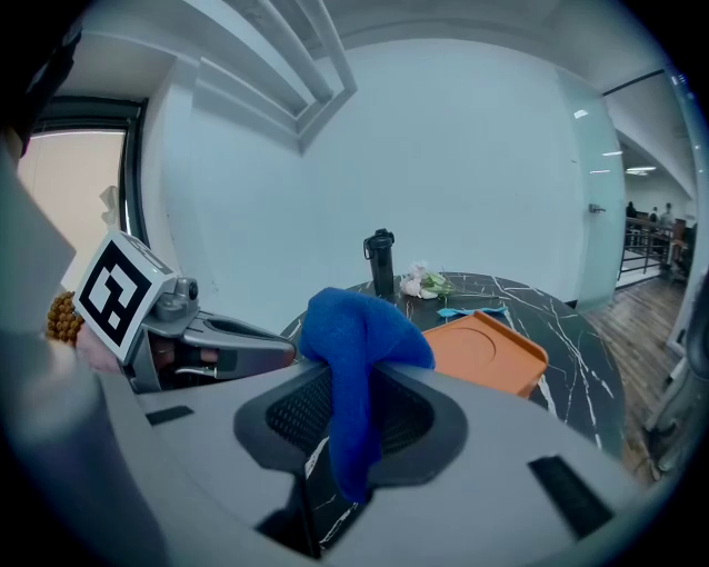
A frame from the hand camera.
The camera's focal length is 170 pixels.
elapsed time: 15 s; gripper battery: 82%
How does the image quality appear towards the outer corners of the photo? The corners are dark and the view is curved, as is typical of a wide-angle fisheye lens.
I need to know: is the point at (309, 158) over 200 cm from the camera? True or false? False.
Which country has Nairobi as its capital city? Nairobi is the capital city of Kenya.
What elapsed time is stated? The stated elapsed time is 15 seconds.
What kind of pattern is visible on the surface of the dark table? White, marble-like veins
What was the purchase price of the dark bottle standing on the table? The price of the bottle cannot be determined from the photo.
